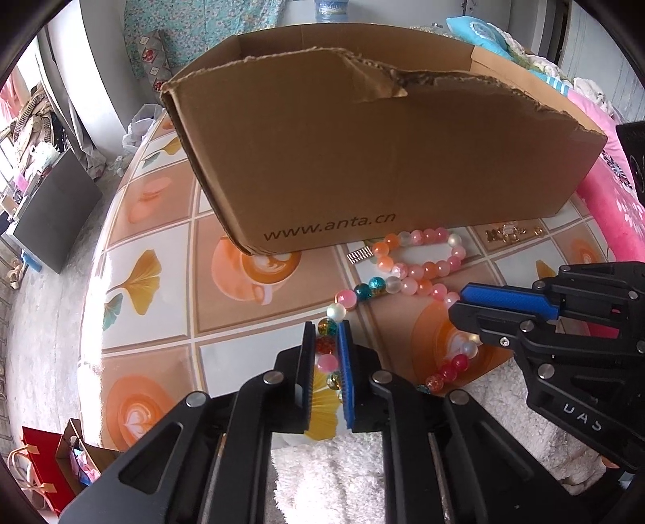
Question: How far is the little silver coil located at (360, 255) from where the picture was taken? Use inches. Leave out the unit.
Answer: 5.9

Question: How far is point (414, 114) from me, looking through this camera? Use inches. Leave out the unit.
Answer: 3.1

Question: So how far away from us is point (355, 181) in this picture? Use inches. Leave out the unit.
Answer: 4.3

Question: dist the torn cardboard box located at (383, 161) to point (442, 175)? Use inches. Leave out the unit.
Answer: 1.5

